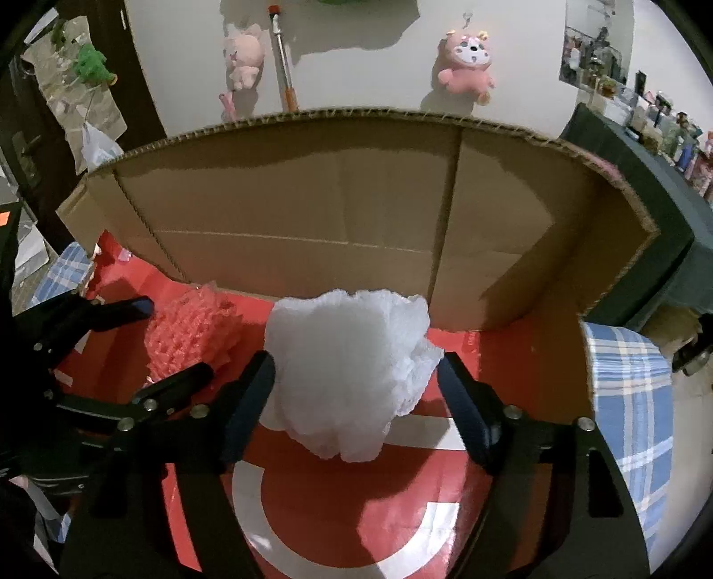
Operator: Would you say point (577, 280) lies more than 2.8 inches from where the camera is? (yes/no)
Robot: Yes
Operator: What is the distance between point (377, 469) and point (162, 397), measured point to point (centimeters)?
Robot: About 12.2 centimeters
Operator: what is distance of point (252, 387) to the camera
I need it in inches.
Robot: About 3.5 inches
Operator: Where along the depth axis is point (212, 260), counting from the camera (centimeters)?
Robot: About 18.3 centimeters
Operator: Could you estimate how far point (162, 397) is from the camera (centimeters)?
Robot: About 10.0 centimeters
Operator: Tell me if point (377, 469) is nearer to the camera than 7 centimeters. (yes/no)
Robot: No
